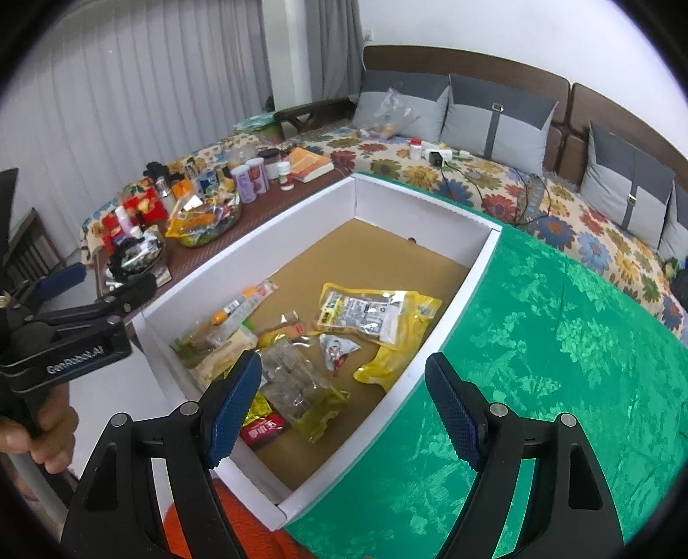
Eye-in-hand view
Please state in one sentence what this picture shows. The picture shows an open white box holding assorted packaged items on a green-covered table, with black gripper jaws in the foreground and a floral-covered sofa behind.
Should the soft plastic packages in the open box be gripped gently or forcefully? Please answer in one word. Gently
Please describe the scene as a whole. The scene is an indoor room with a sofa covered in floral fabric and lined with grey cushions, next to a pale curtain. In front of it, an open white box of packaged goods rests on a green covering, beside a cluttered surface with bowls and containers. Black gripper parts extend into the foreground, and a hand is visible at the left edge.
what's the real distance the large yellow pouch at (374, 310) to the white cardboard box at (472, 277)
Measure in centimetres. Looks like 13.8 cm.
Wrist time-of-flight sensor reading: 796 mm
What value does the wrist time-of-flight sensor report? It reports 796 mm.
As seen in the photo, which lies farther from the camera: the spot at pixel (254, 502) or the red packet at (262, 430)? It would be the red packet at (262, 430).
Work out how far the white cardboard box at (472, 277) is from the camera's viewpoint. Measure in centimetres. Estimated at 29.7 cm.
